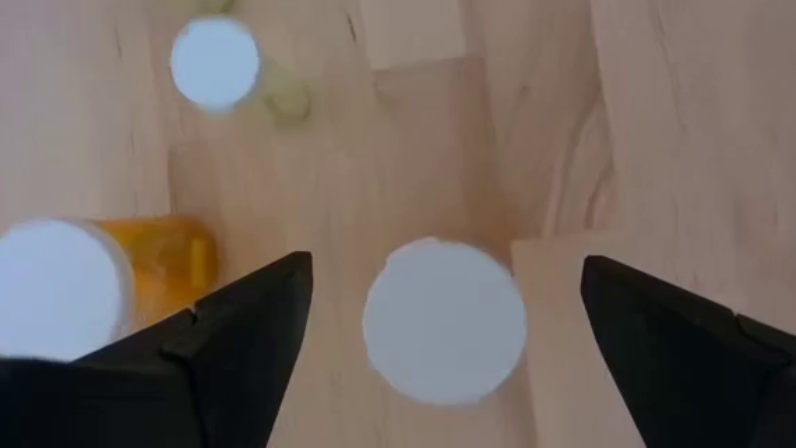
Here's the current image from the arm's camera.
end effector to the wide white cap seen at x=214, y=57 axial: 41 mm
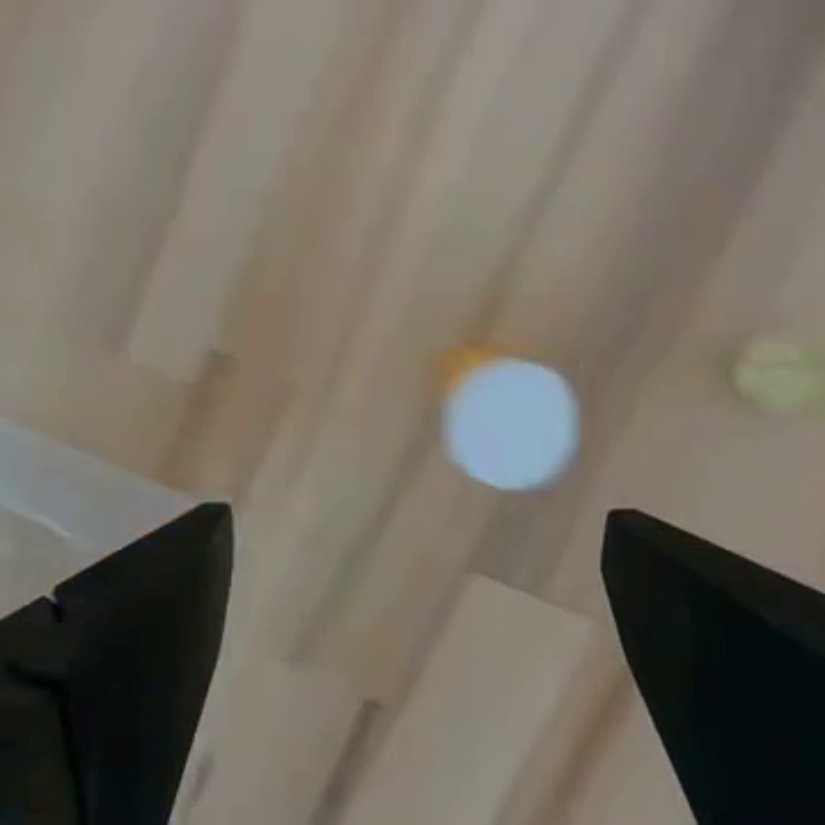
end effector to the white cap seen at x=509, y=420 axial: 41 mm
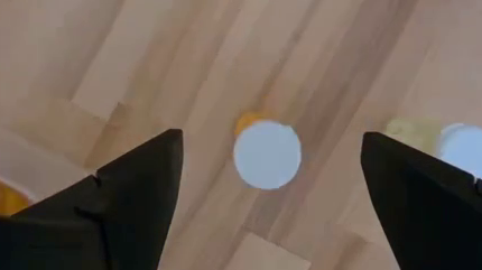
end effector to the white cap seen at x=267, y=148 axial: 25 mm
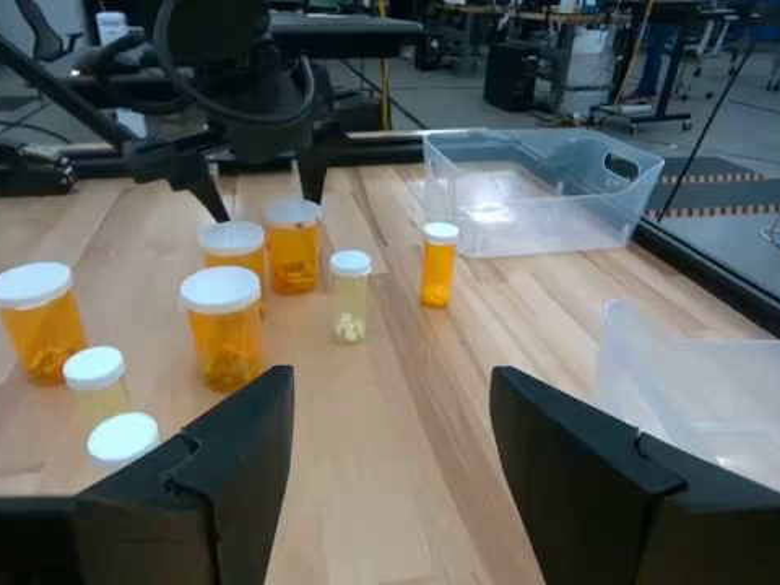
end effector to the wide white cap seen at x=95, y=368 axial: 126 mm
